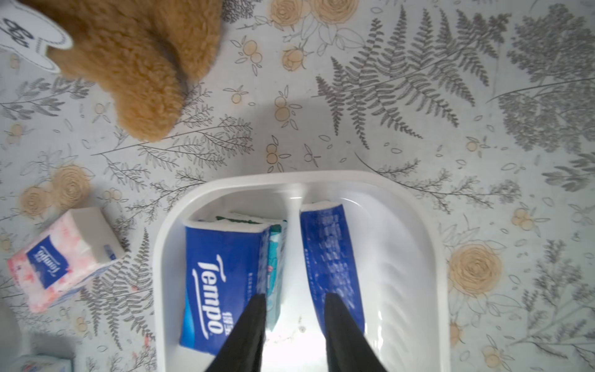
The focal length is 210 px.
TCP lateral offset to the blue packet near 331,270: right by 2cm
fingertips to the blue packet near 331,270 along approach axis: 3cm
